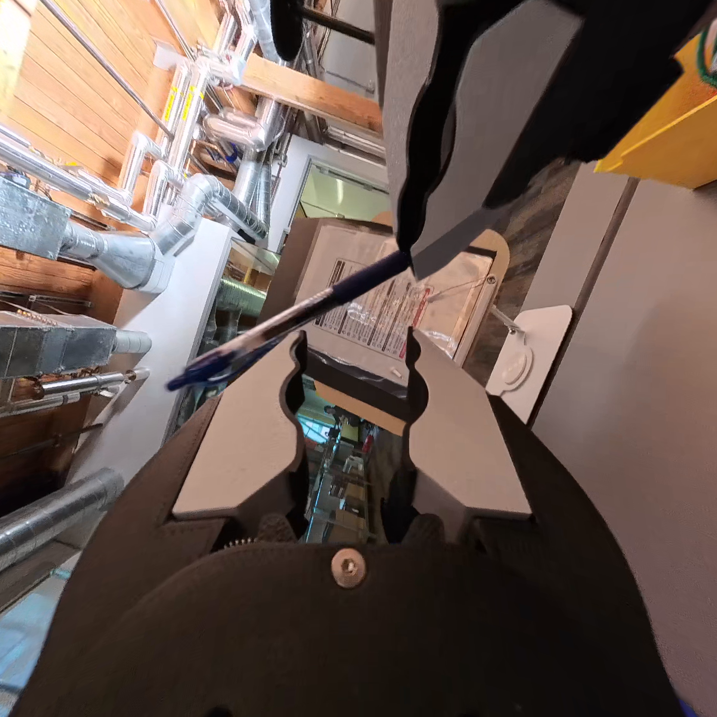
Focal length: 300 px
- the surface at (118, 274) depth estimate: 227.6 cm
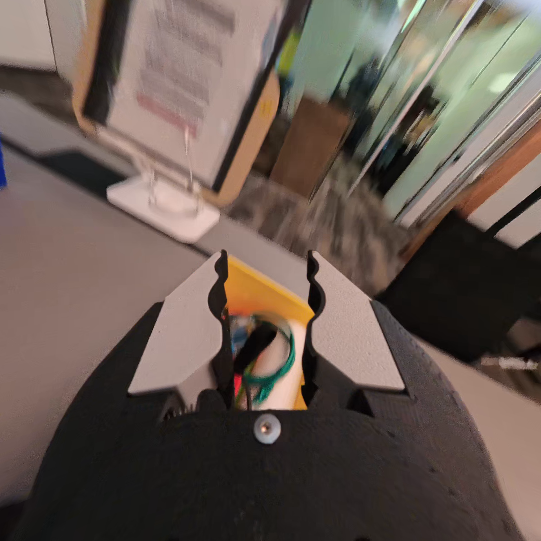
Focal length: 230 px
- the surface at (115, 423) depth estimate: 5.5 cm
